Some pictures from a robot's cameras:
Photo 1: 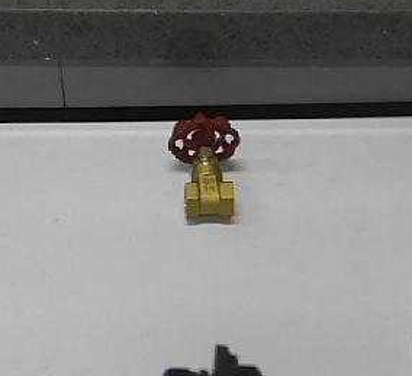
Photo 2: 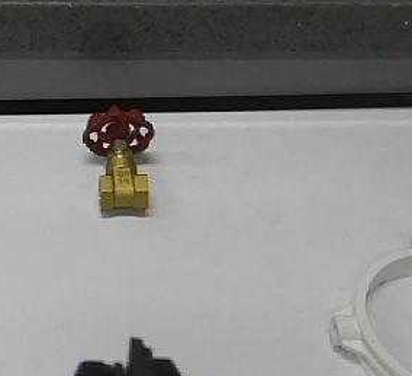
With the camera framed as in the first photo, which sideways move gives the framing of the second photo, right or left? Right.
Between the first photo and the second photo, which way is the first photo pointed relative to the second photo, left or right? Left.
